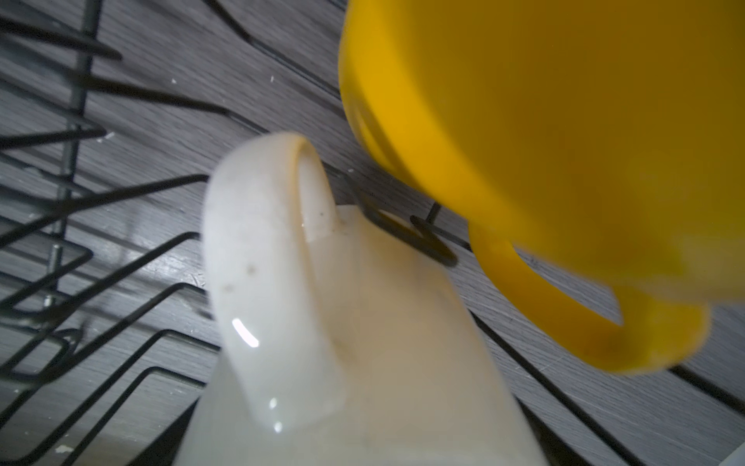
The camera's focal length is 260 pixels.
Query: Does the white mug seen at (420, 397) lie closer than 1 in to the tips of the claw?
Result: nope
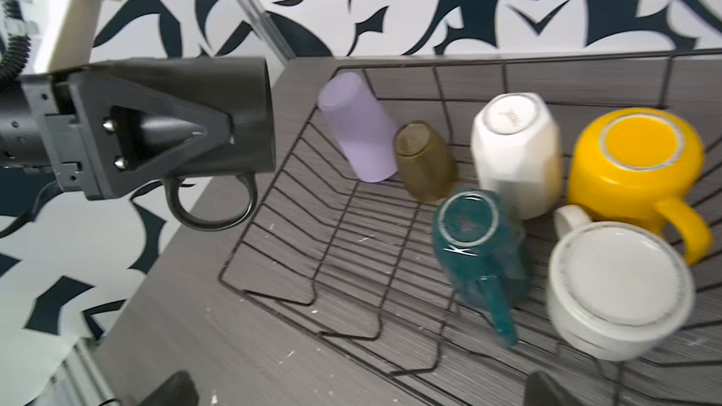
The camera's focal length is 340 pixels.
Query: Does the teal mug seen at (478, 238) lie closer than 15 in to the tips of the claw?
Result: yep
